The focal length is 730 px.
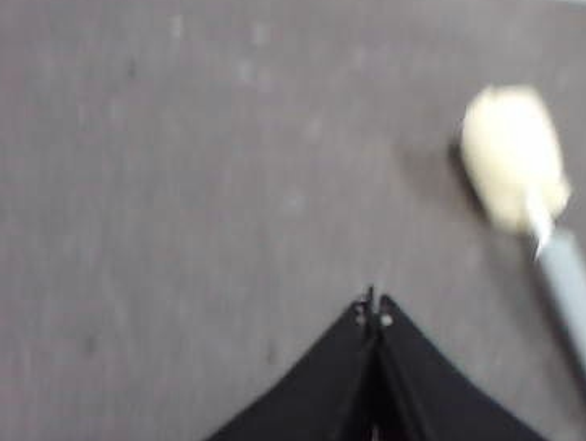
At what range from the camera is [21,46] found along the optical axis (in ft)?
1.679

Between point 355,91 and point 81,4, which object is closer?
point 355,91

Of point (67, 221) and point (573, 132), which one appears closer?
point (67, 221)

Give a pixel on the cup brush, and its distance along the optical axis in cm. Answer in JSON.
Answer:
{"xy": [556, 252], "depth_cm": 37.2}

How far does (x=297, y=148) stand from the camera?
45.6cm

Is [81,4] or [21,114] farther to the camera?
[81,4]

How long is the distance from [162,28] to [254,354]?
333mm

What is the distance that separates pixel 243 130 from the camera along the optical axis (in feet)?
1.521

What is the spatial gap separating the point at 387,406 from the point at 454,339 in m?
0.243

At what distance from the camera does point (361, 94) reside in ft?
1.729

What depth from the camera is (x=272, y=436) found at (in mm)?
86

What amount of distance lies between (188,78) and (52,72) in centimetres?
8.5

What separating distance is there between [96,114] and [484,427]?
405mm

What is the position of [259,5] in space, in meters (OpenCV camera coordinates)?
(-0.029, -0.186, 0.633)

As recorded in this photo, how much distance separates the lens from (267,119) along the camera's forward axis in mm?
479

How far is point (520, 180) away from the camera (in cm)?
40.1

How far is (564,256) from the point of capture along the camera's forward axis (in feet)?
1.207

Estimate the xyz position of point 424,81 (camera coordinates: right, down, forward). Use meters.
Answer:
(0.103, -0.108, 0.562)
